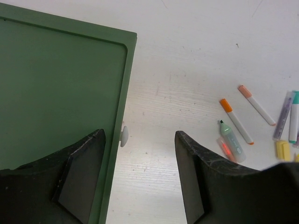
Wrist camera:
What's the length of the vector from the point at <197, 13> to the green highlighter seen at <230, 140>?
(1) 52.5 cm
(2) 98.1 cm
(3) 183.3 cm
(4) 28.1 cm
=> (4) 28.1 cm
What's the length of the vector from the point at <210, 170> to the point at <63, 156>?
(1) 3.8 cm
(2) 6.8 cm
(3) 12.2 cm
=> (2) 6.8 cm
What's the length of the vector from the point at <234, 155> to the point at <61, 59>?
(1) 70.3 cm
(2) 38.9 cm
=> (2) 38.9 cm
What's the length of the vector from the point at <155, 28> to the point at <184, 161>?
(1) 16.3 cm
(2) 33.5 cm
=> (2) 33.5 cm
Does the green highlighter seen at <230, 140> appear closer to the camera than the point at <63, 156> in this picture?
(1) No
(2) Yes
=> (1) No
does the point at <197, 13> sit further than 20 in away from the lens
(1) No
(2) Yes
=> (1) No
